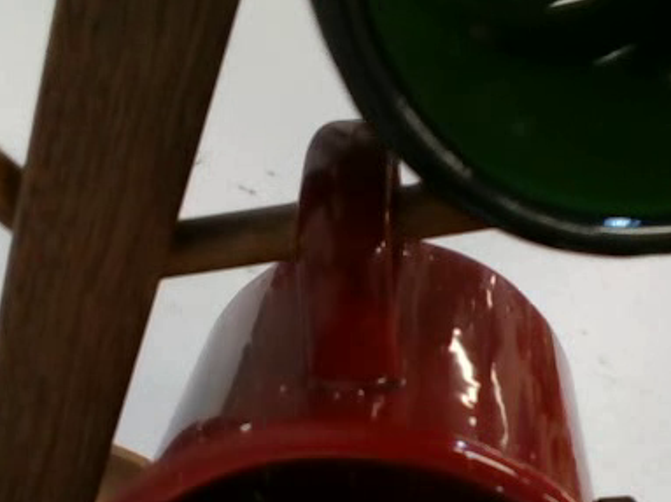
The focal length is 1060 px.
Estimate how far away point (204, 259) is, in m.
0.175
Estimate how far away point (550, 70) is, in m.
0.141
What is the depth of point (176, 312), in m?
0.400
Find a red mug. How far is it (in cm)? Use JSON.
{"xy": [374, 445], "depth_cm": 13.1}
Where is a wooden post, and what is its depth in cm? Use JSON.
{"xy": [144, 23], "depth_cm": 14.5}
